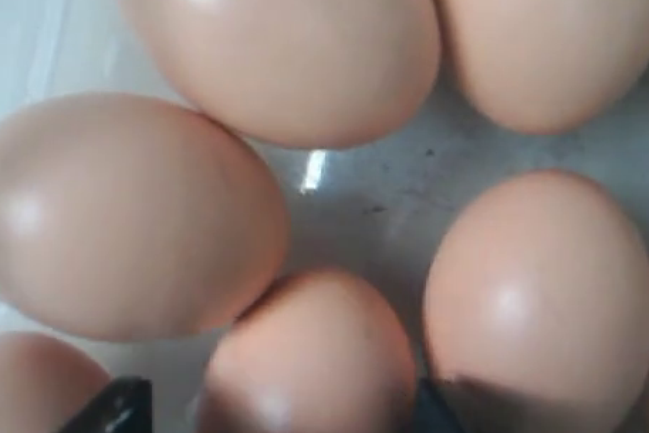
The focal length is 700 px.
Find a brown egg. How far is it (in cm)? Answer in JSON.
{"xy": [115, 215], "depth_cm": 10.4}
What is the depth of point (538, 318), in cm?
11.2
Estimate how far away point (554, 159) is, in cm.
15.8
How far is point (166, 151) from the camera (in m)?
0.11
